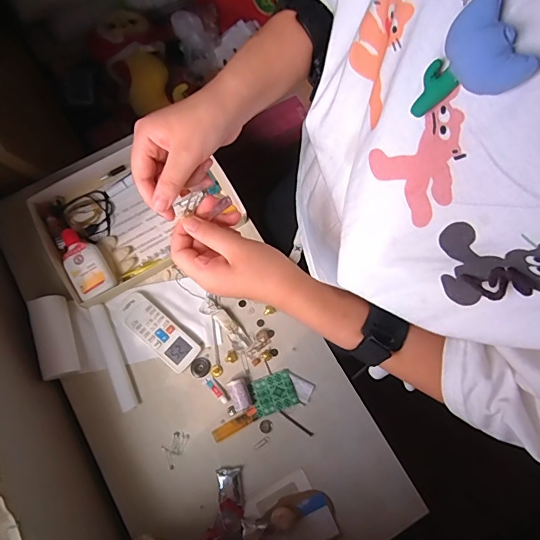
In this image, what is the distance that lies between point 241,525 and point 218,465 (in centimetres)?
8.8

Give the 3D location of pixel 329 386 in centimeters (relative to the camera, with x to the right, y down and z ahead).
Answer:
(9.3, 18.5, 65.8)

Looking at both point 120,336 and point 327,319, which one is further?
point 120,336

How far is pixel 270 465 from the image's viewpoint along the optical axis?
631 millimetres

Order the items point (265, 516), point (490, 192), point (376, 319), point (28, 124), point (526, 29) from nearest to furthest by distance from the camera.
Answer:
point (526, 29)
point (490, 192)
point (376, 319)
point (265, 516)
point (28, 124)

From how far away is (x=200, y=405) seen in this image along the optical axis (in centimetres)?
64.9

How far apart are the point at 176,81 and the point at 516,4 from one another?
3.367 ft

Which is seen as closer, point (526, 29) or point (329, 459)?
point (526, 29)

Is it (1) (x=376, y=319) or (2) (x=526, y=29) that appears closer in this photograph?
(2) (x=526, y=29)

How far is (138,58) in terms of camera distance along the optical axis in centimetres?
99.4

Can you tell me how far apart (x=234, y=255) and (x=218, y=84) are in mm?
145

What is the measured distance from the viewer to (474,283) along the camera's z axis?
0.889ft

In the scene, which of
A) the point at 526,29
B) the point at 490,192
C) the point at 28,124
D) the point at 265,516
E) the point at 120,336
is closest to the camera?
the point at 526,29

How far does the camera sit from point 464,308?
28.7 centimetres

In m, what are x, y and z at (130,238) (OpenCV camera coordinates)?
(-0.240, -0.054, 0.716)

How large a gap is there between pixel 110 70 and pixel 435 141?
3.254 ft

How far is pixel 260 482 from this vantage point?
62.3cm

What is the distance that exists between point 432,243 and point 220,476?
508 millimetres

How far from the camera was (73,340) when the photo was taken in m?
0.652

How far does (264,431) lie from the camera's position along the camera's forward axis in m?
0.642

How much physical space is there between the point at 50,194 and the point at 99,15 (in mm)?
589

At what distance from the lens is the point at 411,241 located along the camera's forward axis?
0.287 metres

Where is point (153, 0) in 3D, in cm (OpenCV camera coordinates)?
(-30.1, -69.5, 107.4)
